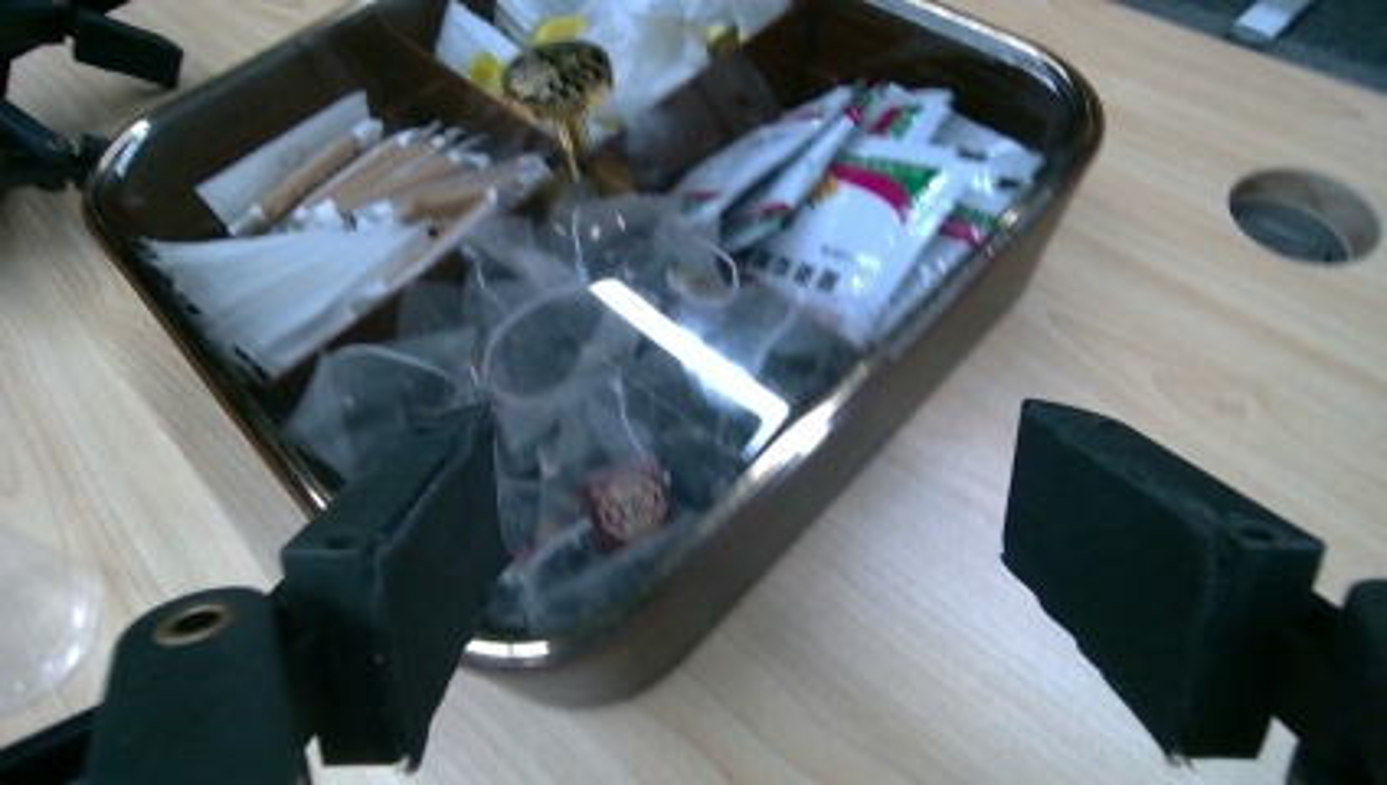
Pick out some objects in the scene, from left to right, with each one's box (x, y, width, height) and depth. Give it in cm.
dark brown plastic tray: [85, 0, 1017, 703], 24.1 cm
gold spoon: [500, 39, 115, 141], 20.6 cm
red wrapped candy: [586, 461, 88, 89], 16.9 cm

